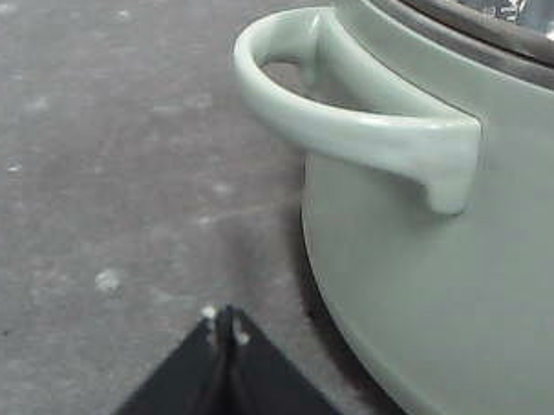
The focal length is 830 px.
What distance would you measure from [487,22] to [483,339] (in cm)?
7.7

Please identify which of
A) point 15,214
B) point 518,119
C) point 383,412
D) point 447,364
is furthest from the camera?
point 15,214

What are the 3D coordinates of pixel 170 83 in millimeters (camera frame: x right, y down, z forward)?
(-58, -68, 449)

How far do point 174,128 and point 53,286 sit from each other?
0.124 m

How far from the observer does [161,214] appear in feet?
1.153

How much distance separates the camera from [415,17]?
0.617 feet

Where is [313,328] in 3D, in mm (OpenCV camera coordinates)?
(13, 43, 299)

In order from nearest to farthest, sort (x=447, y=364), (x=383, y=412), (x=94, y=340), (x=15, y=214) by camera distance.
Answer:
(x=447, y=364) < (x=383, y=412) < (x=94, y=340) < (x=15, y=214)

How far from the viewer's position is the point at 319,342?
293mm

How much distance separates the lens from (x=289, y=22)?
22.1 centimetres

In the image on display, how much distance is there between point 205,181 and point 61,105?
0.108 meters

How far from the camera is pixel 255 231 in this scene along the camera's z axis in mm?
343

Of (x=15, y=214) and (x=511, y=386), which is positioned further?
(x=15, y=214)

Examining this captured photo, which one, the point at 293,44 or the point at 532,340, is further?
the point at 293,44

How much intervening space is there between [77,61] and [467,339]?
32.7cm

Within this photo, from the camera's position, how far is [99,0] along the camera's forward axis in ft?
1.792

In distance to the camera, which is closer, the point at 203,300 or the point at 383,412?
the point at 383,412

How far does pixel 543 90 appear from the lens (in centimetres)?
16.7

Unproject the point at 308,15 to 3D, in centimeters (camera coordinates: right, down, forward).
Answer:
(0.8, -5.2, 22.5)

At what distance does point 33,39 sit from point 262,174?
0.205m

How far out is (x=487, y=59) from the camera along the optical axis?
0.174 m

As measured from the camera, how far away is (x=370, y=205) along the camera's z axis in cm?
22.3

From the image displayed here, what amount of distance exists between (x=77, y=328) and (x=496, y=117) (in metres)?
0.178
